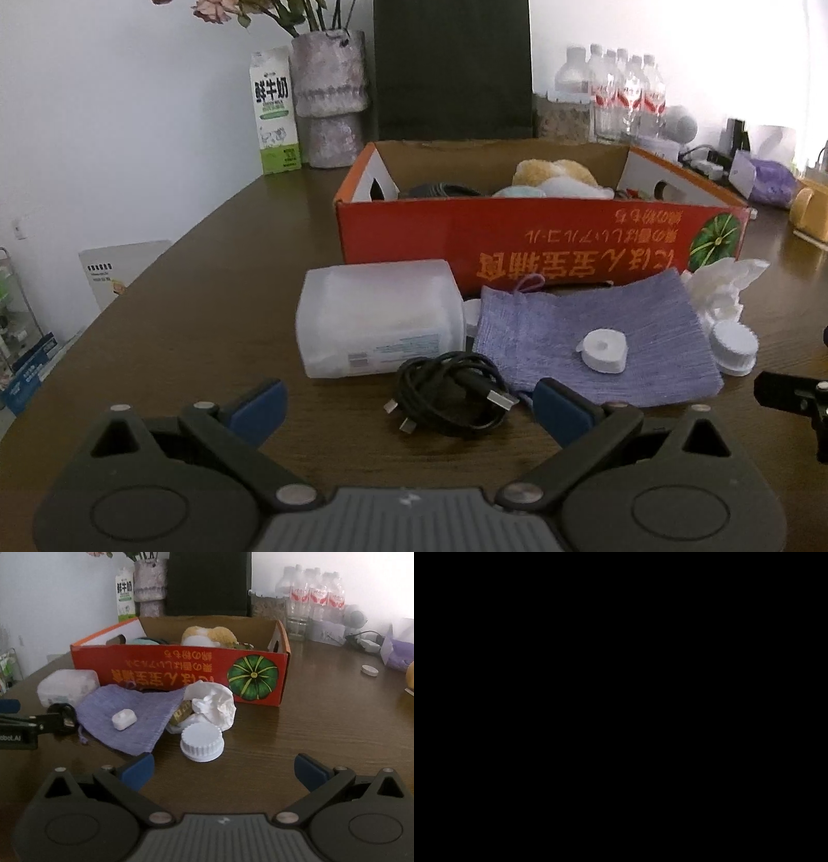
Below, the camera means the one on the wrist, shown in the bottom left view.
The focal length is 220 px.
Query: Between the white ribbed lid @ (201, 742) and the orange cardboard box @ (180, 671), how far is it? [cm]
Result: 11.1 cm
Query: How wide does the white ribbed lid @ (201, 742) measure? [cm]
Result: 4.0 cm
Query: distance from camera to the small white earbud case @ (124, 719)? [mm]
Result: 219 mm
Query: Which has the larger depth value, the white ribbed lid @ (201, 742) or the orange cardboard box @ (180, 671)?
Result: The orange cardboard box
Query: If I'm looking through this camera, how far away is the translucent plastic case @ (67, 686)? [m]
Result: 0.236 m
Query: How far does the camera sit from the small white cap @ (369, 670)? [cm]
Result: 38.2 cm
